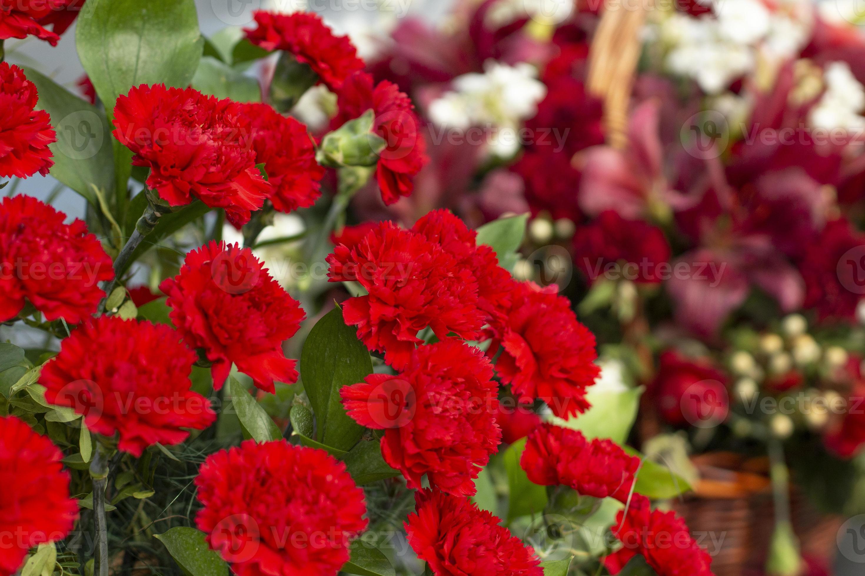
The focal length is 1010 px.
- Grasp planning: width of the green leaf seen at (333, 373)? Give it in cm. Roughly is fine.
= 3
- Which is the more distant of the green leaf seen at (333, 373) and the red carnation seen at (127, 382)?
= green leaf
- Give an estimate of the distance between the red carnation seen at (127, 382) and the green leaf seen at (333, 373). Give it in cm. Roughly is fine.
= 12
